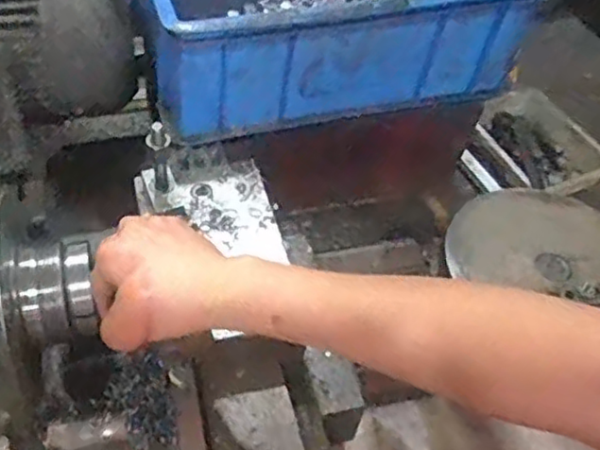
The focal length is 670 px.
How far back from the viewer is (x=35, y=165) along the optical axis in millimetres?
727

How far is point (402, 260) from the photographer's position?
68.6 cm

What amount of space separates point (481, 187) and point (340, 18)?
1.290 ft

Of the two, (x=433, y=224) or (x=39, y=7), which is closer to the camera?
(x=39, y=7)

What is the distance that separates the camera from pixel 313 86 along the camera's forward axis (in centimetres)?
68.6

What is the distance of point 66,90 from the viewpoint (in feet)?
2.27

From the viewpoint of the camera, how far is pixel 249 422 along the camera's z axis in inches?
19.77

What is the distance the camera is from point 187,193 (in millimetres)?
587

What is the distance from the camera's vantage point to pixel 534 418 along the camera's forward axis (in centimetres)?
37.7

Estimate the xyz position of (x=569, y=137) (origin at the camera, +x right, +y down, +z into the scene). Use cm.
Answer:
(36.8, -12.3, 98.2)

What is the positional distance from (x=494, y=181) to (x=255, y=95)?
1.313 feet

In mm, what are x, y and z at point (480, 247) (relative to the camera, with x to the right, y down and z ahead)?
(170, 20, 671)

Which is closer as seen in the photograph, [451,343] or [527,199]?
[451,343]

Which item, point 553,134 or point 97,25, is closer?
point 97,25

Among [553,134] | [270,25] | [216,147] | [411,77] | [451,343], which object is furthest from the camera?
[553,134]

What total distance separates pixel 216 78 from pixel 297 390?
29.8 cm

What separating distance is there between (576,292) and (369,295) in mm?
292

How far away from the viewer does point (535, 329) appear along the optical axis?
0.37m

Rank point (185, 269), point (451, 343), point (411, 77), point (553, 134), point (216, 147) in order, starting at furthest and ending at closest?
1. point (553, 134)
2. point (411, 77)
3. point (216, 147)
4. point (185, 269)
5. point (451, 343)

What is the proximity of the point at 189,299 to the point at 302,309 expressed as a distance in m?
0.07

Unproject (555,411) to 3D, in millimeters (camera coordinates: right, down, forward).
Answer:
(130, 96, 370)

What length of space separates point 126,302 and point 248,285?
0.08 m

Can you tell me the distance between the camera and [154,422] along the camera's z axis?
1.654 ft
